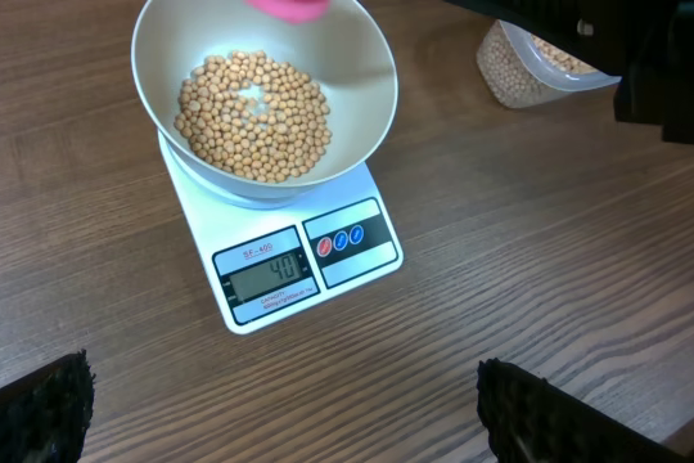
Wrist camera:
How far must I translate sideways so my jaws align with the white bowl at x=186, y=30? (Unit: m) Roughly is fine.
It comes to 0.07 m left.
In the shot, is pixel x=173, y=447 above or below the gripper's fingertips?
Pixel x=173, y=447 appears below the gripper's fingertips in the shot.
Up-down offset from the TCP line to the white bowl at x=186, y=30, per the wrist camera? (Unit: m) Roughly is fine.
You need 0.07 m up.
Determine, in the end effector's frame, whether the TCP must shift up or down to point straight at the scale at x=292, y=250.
Move down.
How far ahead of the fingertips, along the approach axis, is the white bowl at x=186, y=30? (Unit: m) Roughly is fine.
Around 0.25 m to go.
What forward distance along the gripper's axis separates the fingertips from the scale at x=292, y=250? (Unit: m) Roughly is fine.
Approx. 0.21 m.
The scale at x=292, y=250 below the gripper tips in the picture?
No.
